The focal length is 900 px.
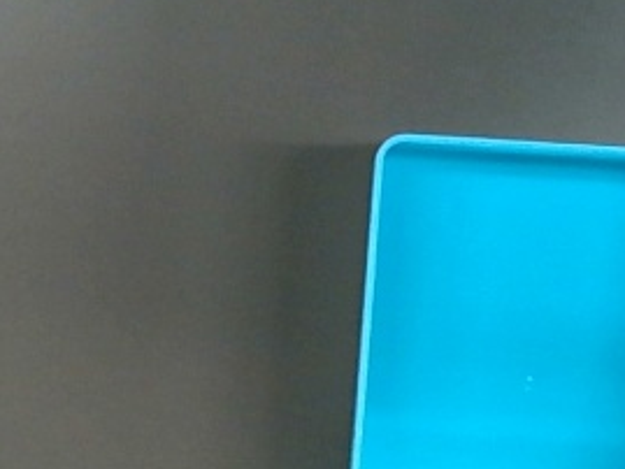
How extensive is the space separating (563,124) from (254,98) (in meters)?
0.193

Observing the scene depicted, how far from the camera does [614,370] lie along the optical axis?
1.959 feet

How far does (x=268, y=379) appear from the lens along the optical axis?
1.915ft

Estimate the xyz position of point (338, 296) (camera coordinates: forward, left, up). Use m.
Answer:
(0.578, -0.016, -0.039)

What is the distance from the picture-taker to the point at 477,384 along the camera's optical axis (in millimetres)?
595

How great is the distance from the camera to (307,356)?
0.583 meters

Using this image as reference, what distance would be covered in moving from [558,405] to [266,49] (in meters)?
0.299

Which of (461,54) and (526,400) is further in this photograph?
(526,400)

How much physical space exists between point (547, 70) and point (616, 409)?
0.226 meters

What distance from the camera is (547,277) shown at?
0.587 m

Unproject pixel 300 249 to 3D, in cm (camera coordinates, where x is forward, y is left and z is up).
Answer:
(57.4, 0.8, -1.0)

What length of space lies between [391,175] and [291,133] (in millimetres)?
69

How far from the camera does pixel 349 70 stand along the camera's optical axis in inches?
22.03

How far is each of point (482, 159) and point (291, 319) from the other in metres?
0.158

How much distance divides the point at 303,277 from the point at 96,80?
18.0 centimetres

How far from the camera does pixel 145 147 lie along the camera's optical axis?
561 millimetres

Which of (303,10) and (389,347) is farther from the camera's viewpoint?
(389,347)

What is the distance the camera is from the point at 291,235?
1.878 feet

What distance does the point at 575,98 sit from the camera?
1.862 ft

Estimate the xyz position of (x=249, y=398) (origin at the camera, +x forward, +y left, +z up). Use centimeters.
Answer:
(58.5, 4.1, -10.7)
